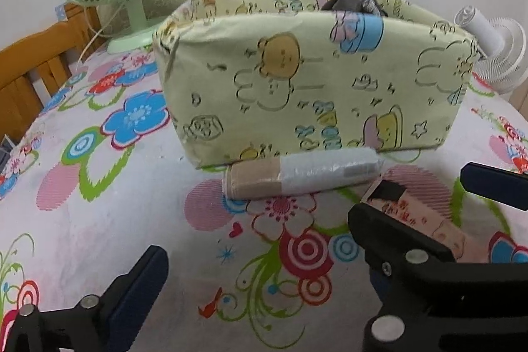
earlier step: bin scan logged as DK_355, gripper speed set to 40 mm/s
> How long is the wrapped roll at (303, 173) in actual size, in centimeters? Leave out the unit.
9.6
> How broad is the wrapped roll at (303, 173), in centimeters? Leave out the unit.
2.5
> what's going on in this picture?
black gripper fingers are over a table with a colorful flowery cover, with a pale yellow cartoon-print bin, a wrapped roll and a small pink item on it.
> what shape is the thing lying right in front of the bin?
it's long and roughly cylindrical, like a tube.
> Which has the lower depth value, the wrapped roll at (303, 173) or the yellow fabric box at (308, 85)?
yellow fabric box
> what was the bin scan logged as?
DK_355
